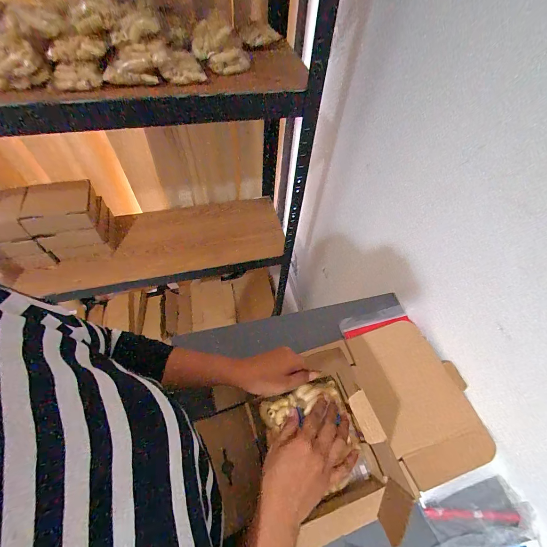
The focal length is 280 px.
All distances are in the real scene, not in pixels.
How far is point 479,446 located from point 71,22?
0.87 meters

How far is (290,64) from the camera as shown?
46.4 centimetres

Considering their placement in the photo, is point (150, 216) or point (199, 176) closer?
point (199, 176)

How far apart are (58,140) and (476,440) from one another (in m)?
1.03

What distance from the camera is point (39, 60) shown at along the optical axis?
1.287 ft

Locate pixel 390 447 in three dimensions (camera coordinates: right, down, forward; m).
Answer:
(0.188, 0.278, 0.443)

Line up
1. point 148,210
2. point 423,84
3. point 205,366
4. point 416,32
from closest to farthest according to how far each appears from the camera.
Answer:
point 205,366 < point 416,32 < point 423,84 < point 148,210

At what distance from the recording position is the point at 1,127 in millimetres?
451

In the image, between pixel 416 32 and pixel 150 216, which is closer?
pixel 416 32

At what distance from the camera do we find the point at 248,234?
3.128 feet

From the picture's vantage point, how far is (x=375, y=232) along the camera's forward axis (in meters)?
1.05

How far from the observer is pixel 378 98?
0.71m

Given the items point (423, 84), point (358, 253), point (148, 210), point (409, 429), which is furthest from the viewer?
point (358, 253)

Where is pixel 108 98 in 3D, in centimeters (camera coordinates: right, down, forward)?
(-26.6, -28.1, 44.6)

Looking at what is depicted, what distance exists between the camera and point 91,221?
752 mm

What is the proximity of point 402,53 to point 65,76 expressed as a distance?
667 millimetres

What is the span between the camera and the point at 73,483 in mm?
180

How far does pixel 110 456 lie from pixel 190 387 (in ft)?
0.62

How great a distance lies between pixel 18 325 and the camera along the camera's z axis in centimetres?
20.8

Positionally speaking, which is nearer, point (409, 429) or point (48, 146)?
point (409, 429)

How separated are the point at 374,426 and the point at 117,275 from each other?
0.85m

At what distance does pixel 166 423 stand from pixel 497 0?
37.19 inches

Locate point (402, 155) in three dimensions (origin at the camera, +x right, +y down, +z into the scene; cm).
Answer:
(38.9, -35.4, 83.5)
